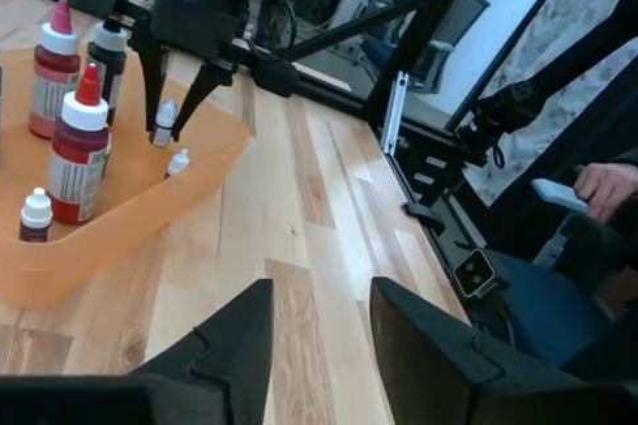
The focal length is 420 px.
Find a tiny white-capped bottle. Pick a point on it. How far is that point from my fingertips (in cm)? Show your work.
Where the fingertips would meet: at (326, 299), depth ≈ 11.0 cm
Tiny white-capped bottle: at (167, 115), depth ≈ 37.5 cm
Ahead = object depth - fingertip depth = 37.5 - 11.0 = 26.5 cm
Right of the fingertips ≈ -11.7 cm
Down from the fingertips ≈ -11.8 cm
Total distance = √(ahead² + right² + down²) = √(26.5² + (-11.7)² + (-11.8)²) = 31.3 cm
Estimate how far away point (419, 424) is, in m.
0.08
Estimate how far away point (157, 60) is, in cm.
34.1
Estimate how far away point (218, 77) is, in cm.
35.4
